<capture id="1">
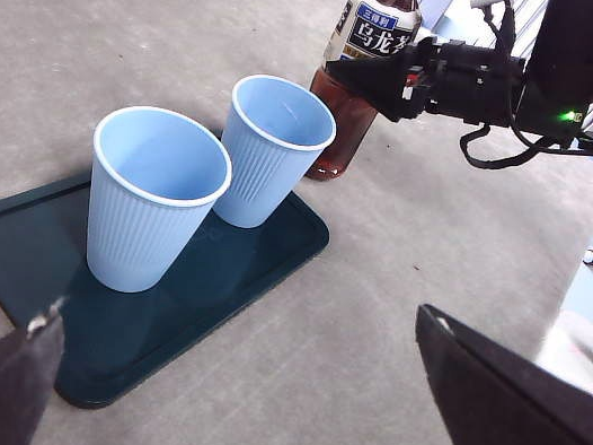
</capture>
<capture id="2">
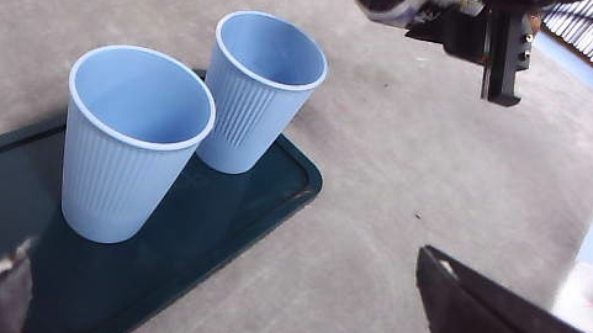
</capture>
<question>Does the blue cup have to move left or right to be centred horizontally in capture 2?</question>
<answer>right</answer>
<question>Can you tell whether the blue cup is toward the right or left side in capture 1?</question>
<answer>left</answer>
